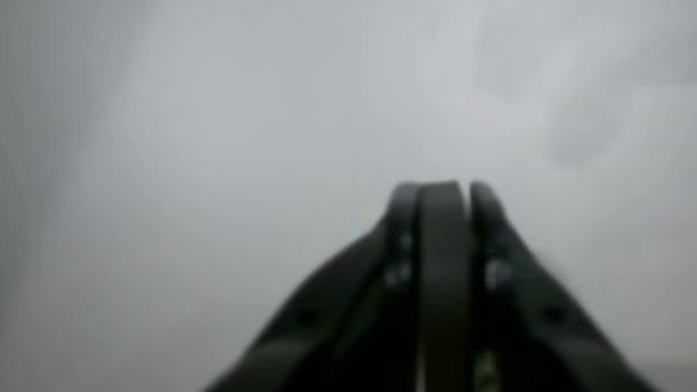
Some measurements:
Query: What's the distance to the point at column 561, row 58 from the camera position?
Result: Roughly 15.3 cm.
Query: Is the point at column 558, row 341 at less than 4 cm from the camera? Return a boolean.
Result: False
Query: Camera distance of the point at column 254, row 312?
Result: Maybe 16.8 cm.
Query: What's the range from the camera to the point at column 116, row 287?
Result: Maybe 17.4 cm.
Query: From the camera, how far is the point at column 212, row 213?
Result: About 16.9 cm from the camera.
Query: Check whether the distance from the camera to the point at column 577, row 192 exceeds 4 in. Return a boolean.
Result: True
